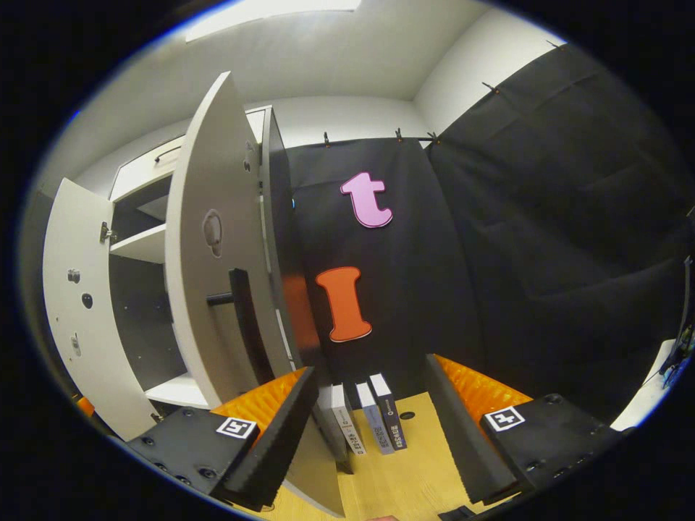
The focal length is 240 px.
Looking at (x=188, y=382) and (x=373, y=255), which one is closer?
(x=188, y=382)

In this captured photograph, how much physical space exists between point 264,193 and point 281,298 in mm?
224

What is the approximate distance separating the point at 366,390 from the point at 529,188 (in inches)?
36.73

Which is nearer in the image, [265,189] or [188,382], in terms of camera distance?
[265,189]

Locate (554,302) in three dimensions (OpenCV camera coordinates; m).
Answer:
(0.718, 0.163, 0.552)

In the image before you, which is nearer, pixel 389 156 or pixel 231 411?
pixel 231 411

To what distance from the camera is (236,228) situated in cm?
27.2

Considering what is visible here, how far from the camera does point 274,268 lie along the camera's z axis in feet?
1.257

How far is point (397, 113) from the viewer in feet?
4.747

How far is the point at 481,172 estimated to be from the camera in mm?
805

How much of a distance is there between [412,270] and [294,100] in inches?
66.87

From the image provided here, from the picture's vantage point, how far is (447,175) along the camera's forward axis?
993 mm

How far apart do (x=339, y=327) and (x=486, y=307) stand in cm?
62.8

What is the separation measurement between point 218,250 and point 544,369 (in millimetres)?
1069

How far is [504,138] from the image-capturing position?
0.628 m

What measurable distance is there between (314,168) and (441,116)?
3.689ft

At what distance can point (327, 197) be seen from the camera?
950 millimetres

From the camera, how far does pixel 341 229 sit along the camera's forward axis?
0.919m

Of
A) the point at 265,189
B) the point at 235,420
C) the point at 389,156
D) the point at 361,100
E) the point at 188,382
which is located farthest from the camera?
the point at 361,100

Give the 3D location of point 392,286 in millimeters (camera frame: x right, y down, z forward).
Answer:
(173, 114, 884)

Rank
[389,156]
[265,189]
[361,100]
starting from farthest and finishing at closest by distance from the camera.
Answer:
[361,100], [389,156], [265,189]

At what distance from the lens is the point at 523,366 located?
2.134ft

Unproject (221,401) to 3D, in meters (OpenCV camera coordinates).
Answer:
(-0.099, 0.119, 0.125)
